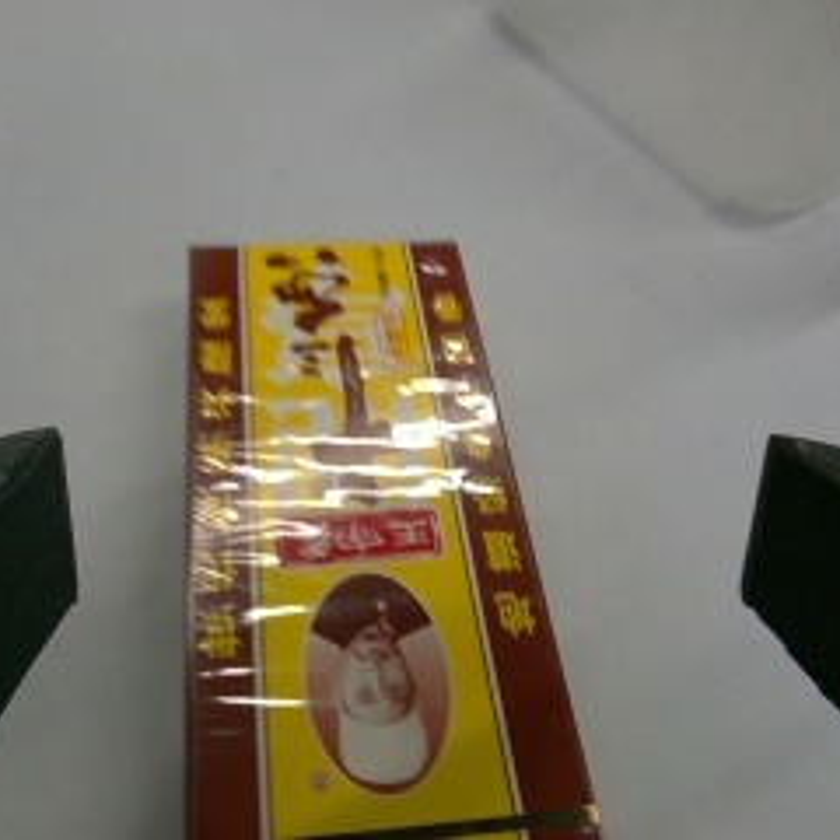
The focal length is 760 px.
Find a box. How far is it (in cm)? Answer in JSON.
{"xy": [379, 708], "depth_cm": 11.0}
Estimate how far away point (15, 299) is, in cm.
18.4
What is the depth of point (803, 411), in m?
0.182
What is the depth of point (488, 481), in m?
0.132
